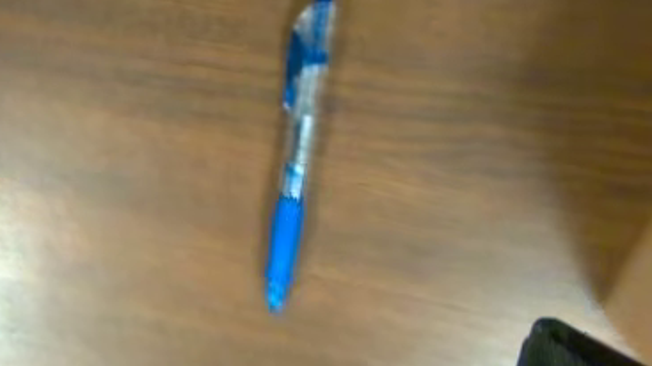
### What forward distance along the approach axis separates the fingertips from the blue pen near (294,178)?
136mm

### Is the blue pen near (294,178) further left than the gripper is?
No

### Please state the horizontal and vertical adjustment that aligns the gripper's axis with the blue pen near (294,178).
21mm right, 45mm down

